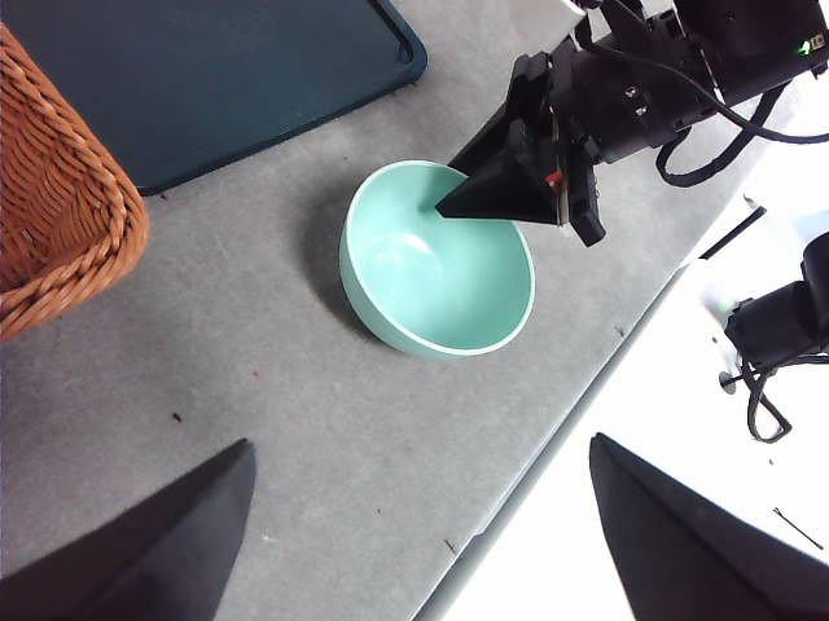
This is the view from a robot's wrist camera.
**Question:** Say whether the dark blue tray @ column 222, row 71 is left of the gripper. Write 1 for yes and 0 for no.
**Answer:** 1

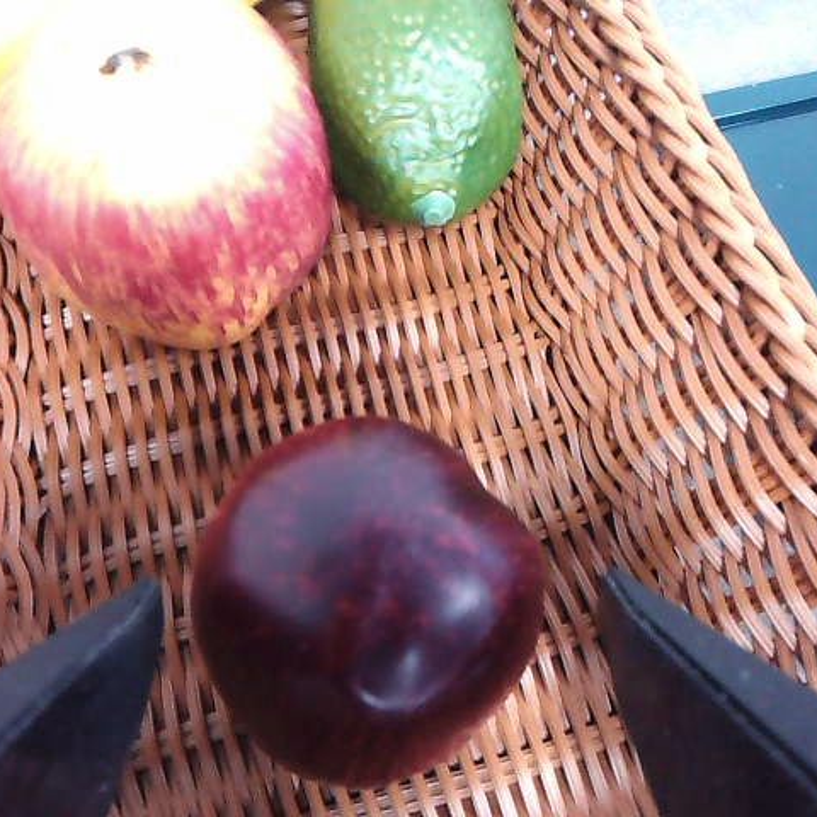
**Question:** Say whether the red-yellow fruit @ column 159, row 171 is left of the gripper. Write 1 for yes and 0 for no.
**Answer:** 1

